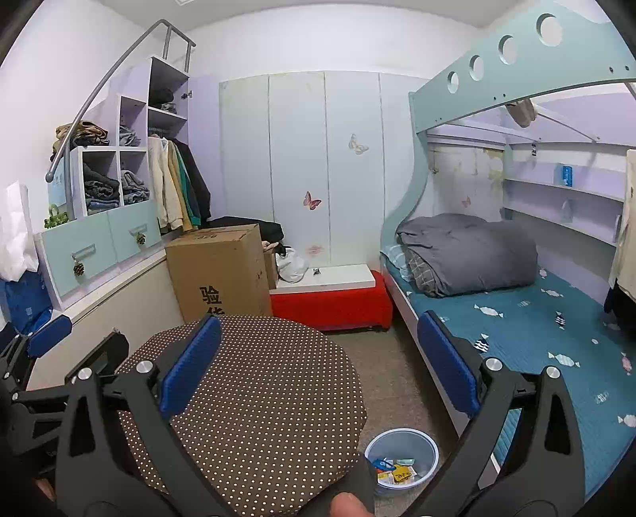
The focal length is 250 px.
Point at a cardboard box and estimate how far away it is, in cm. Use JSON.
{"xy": [270, 257], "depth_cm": 151.6}
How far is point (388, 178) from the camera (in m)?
1.664
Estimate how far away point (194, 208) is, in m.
1.299
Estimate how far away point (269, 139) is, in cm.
159.5
